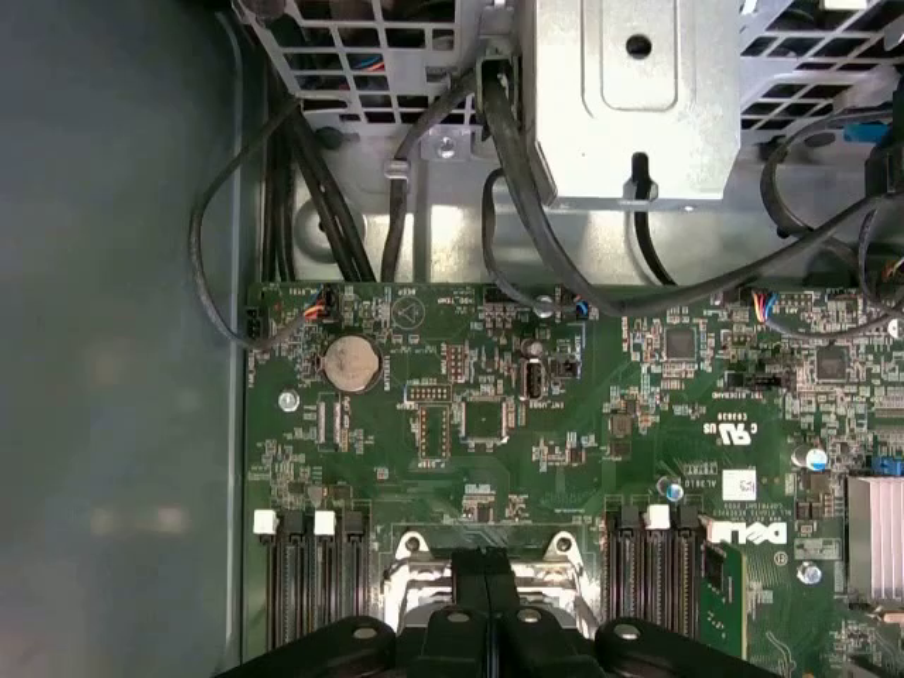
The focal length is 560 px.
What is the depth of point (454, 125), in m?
0.22
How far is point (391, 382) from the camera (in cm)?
20.8
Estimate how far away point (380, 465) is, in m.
0.21
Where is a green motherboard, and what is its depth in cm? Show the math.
Location: (454, 415)
Edge pixels: (245, 470), (845, 485)
Span in pixels = √((845 − 245)² + (485 − 470)²) = 600 px
Actual span ≈ 22.5 cm
Depth = focal length × actual span / span in pixels = 560 × 22.5 / 600 = 21.0 cm
